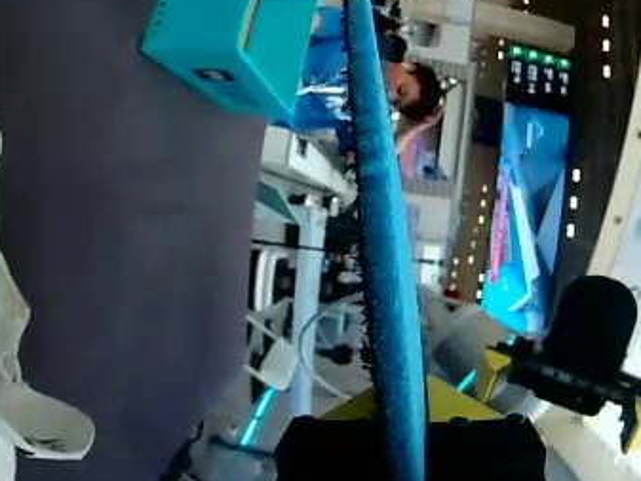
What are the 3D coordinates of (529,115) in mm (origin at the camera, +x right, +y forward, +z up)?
(3600, 6130, 2234)

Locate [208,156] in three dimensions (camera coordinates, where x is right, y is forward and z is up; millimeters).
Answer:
(-216, 729, 152)

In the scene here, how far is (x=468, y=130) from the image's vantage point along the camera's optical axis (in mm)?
6652

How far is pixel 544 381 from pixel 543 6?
341.24 inches

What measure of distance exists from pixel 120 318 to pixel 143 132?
0.246 metres

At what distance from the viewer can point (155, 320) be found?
23.42 inches

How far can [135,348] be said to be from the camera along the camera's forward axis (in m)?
0.536

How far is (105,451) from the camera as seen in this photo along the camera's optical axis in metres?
0.432

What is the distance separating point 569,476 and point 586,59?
21.669ft

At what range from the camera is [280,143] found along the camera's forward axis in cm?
254.9

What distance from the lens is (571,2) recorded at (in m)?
5.622

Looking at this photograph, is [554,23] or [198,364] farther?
[554,23]

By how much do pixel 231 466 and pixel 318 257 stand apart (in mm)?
1831

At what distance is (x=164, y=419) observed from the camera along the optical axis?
2.032ft

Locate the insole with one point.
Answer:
(385, 272)

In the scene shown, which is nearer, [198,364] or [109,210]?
[109,210]

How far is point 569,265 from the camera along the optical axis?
225.00 inches
